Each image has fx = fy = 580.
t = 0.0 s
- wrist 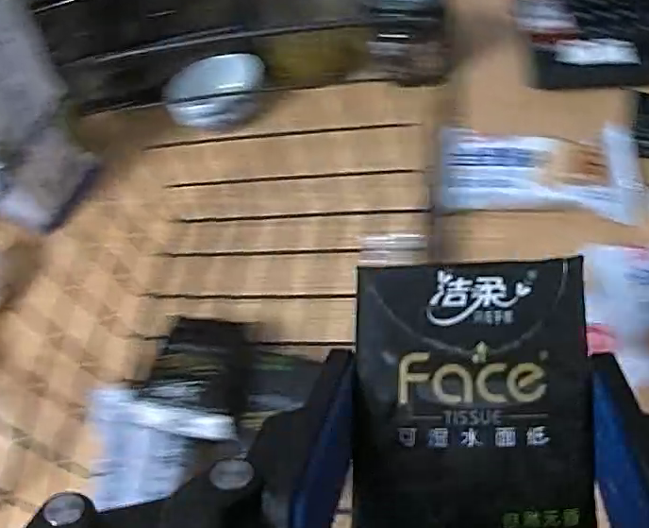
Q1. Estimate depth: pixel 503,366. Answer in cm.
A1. 10.5 cm

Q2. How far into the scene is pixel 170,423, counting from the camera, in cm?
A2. 25.6 cm

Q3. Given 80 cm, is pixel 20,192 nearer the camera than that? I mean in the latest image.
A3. yes

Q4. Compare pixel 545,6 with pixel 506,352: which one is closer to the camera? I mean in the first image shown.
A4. pixel 506,352

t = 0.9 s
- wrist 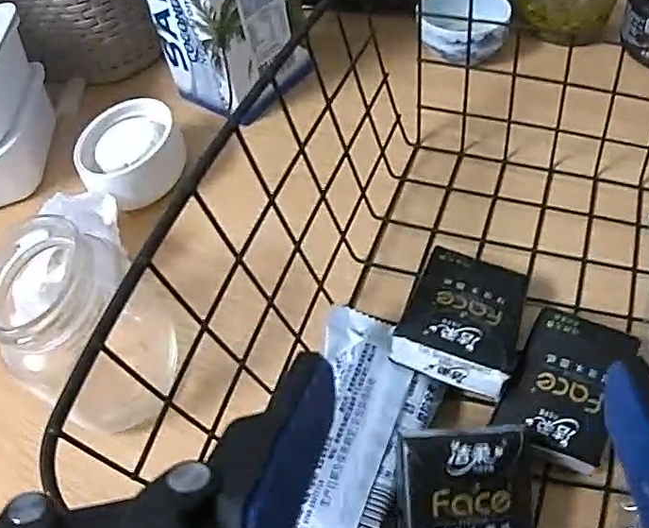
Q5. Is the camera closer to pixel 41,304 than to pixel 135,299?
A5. yes

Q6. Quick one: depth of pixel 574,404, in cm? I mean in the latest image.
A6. 21.0 cm

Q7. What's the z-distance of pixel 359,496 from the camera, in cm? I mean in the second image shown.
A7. 19.9 cm

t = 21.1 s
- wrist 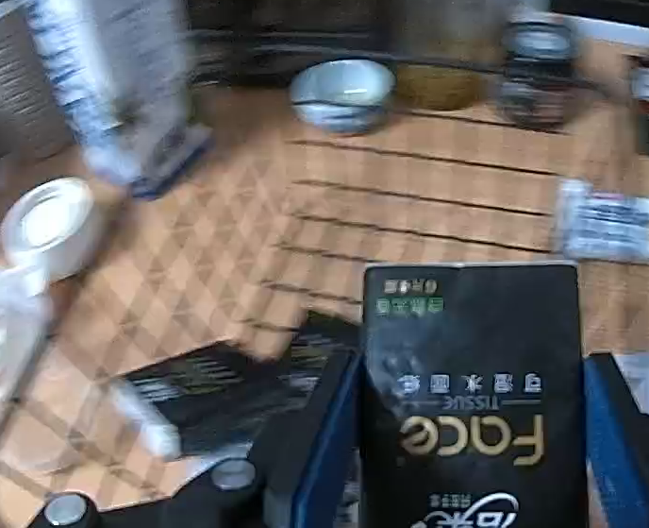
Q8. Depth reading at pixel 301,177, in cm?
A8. 41.3 cm

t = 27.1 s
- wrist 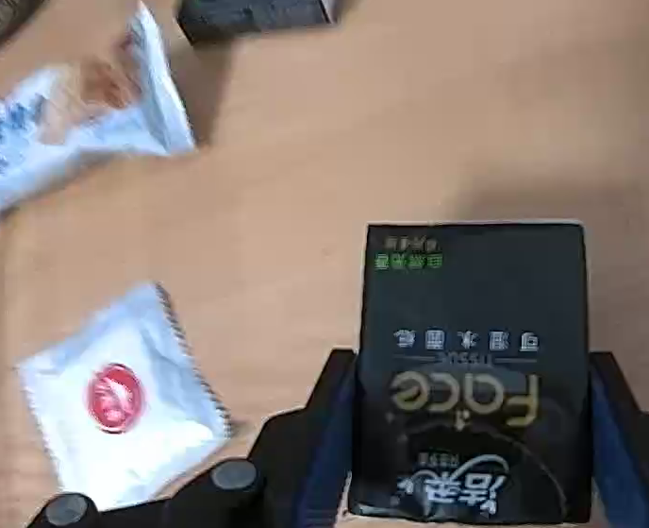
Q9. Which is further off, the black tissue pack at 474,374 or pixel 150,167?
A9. pixel 150,167

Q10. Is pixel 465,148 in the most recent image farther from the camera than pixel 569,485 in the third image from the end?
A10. no

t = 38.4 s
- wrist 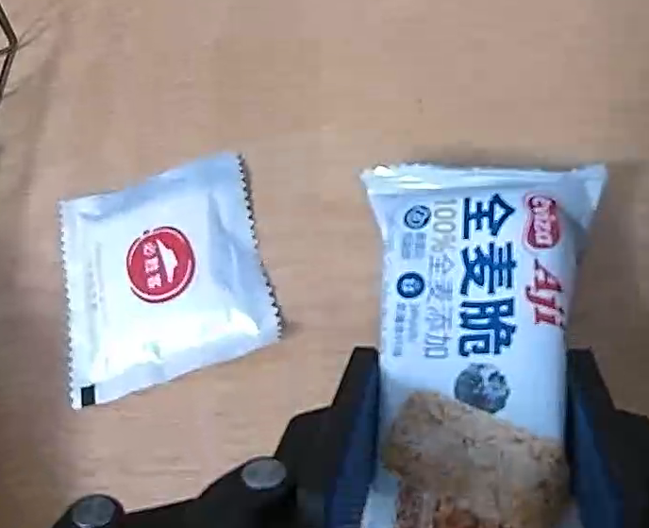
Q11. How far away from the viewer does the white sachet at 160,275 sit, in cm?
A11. 15.7 cm

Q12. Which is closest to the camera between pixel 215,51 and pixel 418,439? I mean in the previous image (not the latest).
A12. pixel 418,439

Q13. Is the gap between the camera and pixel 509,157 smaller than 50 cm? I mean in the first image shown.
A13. yes

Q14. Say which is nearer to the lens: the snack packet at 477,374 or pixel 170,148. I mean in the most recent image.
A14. the snack packet at 477,374

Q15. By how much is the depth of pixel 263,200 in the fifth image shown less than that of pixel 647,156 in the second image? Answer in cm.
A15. 13.6 cm

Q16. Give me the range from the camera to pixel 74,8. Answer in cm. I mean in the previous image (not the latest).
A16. 27.4 cm

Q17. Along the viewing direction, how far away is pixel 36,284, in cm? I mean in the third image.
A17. 34.8 cm

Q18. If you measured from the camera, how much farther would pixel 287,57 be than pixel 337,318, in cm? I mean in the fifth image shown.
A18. 3.5 cm

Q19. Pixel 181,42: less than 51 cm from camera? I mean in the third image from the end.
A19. yes

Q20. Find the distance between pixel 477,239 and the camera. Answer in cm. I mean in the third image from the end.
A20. 35.9 cm

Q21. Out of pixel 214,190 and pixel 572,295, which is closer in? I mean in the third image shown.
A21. pixel 572,295

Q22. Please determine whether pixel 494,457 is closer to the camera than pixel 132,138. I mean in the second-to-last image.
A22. yes

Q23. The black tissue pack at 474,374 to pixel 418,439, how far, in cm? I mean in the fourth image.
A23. 1.6 cm

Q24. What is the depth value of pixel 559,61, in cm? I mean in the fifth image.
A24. 16.0 cm

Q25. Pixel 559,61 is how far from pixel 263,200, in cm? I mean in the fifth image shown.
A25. 9.9 cm

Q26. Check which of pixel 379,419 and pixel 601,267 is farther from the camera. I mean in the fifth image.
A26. pixel 601,267

